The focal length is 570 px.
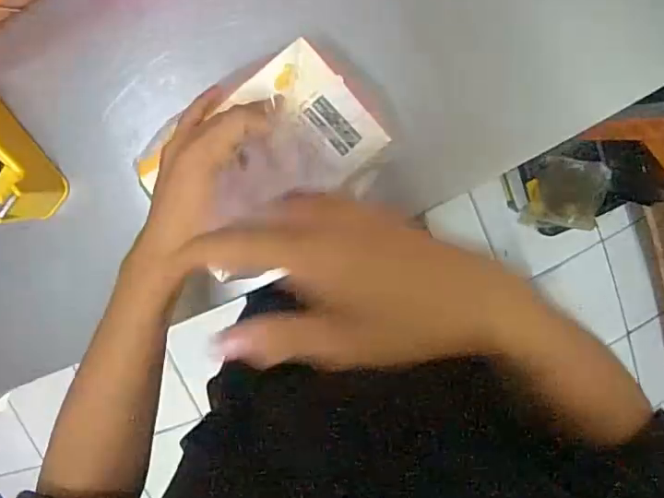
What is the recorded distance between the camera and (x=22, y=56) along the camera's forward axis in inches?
22.10

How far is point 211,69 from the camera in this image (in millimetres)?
588

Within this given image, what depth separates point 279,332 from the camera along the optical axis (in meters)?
0.266

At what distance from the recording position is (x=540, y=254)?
142.6cm

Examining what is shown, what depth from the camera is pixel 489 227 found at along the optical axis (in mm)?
1385

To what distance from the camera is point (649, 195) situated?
982mm
